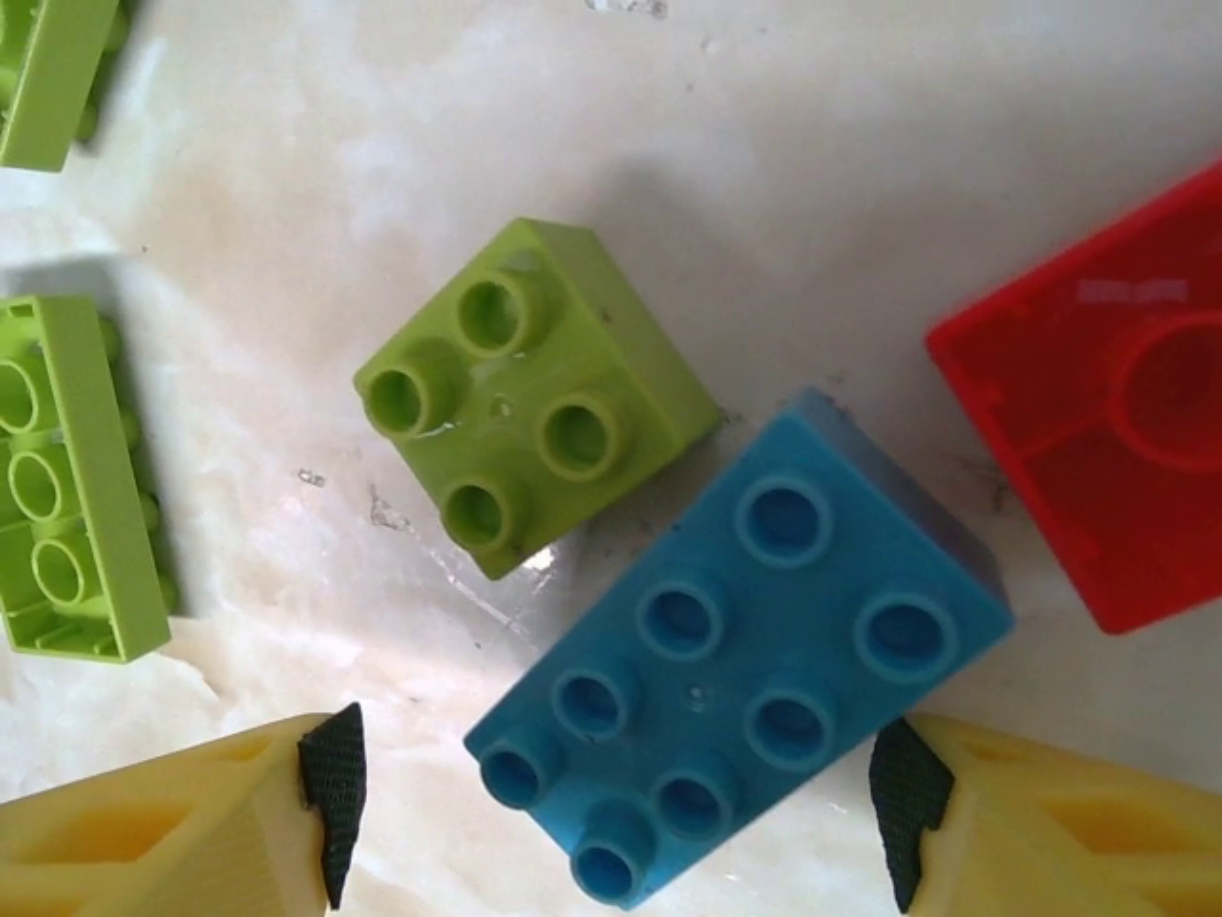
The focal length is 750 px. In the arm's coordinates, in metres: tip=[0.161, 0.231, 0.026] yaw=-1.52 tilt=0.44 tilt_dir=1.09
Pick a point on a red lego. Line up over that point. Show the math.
Red lego: pixel (1083, 371)
Spot straight below the gripper: (616, 750)
Offset right in the image: about 0.044 m
Offset up in the image: about 0.049 m
Image right, in the arm's axes = (cos(yaw), sin(yaw)) = (cos(-1.52), sin(-1.52)) = (0.051, -0.999)
Image up, in the arm's axes = (-sin(yaw), cos(yaw)) = (0.999, 0.051)
Move = offset right * image right + offset up * image up = 0.044 * (0.051, -0.999) + 0.049 * (0.999, 0.051) = (0.051, -0.041) m
Target = tip + move = (0.161, 0.231) + (0.051, -0.041) = (0.212, 0.190) m
Length of the move = sqrt(0.051^2 + (-0.041)^2) = 0.065 m
Lined up before the move (within 0.02 m)? 0.065 >= 0.02, so no
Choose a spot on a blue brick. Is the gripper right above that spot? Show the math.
Blue brick: pixel (816, 593)
Spot straight below the gripper: (616, 750)
Offset right in the image: about 0.023 m
Offset up in the image: about 0.025 m
Image right, in the arm's axes = (cos(yaw), sin(yaw)) = (cos(-1.52), sin(-1.52)) = (0.051, -0.999)
Image up, in the arm's axes = (-sin(yaw), cos(yaw)) = (0.999, 0.051)
Move = offset right * image right + offset up * image up = 0.023 * (0.051, -0.999) + 0.025 * (0.999, 0.051) = (0.026, -0.022) m
Target = tip + move = (0.161, 0.231) + (0.026, -0.022) = (0.187, 0.209) m
Length of the move = sqrt(0.026^2 + (-0.022)^2) = 0.034 m
Lined up (within 0.02 m)? 0.034 >= 0.02, so no
